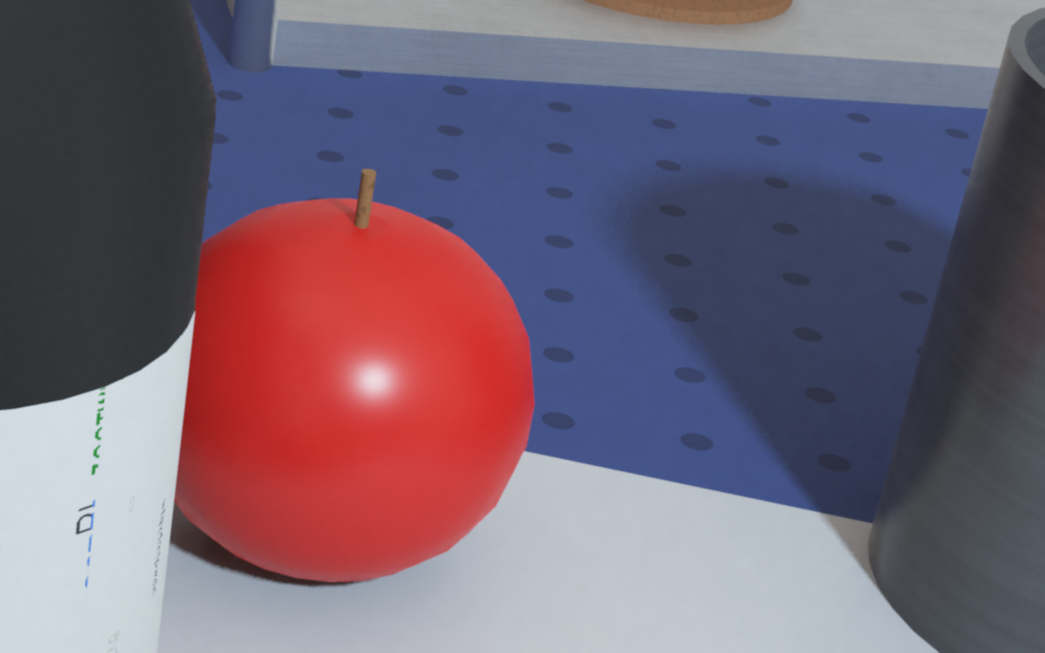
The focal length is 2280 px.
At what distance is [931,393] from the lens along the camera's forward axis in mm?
422

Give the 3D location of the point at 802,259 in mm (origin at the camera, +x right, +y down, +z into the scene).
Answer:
(70, -17, 572)

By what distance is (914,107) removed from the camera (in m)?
0.684

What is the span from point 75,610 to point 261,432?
133 millimetres

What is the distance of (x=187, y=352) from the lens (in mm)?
249

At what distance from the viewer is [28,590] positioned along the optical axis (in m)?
0.237

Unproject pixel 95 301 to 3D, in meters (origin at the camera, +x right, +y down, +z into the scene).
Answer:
(-0.042, -0.002, 0.226)

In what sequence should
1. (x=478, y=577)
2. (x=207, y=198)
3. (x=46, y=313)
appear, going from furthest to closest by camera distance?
(x=207, y=198) > (x=478, y=577) > (x=46, y=313)

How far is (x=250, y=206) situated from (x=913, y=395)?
0.606 ft

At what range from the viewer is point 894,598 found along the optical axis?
1.423 ft

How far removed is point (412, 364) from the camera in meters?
0.377

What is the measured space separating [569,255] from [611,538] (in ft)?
0.412

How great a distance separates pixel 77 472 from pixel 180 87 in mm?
41

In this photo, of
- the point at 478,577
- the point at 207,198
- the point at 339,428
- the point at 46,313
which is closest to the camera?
the point at 46,313

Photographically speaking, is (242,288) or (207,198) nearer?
(242,288)

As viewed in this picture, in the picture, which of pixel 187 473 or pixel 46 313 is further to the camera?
pixel 187 473

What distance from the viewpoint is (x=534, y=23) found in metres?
0.654

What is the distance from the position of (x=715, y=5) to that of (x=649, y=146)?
81 mm

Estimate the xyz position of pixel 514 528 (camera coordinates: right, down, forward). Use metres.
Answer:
(-0.001, 0.039, 0.438)

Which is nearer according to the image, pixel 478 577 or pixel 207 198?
pixel 478 577

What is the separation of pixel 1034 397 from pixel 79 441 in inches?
8.33

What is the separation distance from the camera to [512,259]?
54.4cm

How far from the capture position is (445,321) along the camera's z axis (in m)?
0.383
